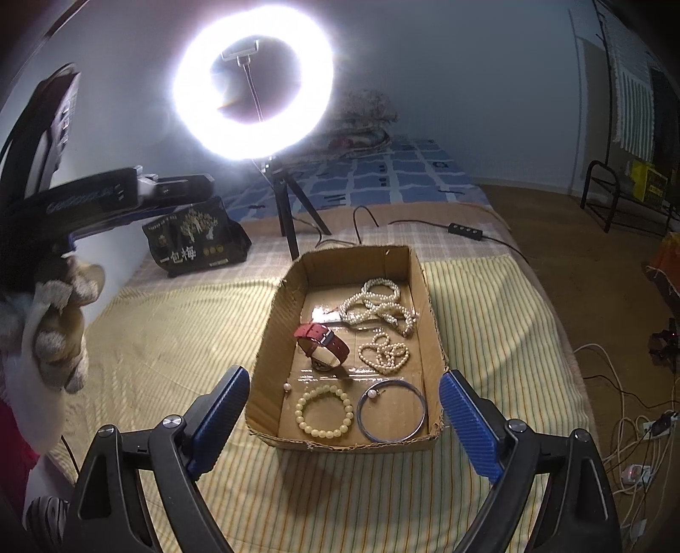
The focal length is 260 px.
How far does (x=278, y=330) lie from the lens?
303mm

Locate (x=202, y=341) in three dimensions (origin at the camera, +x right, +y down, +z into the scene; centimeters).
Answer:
(-22.0, 7.2, 36.7)

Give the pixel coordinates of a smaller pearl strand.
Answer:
(385, 353)

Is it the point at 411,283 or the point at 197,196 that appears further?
the point at 411,283

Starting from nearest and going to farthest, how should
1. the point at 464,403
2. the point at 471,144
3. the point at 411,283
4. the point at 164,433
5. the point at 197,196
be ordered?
the point at 164,433 → the point at 464,403 → the point at 197,196 → the point at 411,283 → the point at 471,144

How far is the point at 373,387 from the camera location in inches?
10.44

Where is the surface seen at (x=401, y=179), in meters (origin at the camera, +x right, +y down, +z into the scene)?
(0.196, -0.382, 0.787)

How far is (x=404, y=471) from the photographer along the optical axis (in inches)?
7.87

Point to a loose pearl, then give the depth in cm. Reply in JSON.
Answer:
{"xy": [288, 386], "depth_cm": 27.9}

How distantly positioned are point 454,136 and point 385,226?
1326 mm

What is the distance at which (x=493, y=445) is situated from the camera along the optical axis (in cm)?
6.3

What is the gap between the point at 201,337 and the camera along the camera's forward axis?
376 millimetres

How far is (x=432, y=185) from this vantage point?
71.7cm

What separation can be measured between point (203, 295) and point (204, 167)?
2.509 ft

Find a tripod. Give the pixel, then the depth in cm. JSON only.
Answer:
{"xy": [277, 174], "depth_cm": 42.7}

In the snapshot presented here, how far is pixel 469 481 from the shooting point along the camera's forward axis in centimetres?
17.6

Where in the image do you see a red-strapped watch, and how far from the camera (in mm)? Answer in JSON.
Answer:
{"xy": [323, 345], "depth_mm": 261}

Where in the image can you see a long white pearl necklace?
(376, 309)

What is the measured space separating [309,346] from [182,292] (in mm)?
347

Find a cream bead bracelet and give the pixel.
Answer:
(325,411)

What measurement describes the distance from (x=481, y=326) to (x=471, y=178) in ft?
5.307

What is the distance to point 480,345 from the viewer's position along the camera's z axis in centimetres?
28.3

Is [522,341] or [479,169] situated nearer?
[522,341]
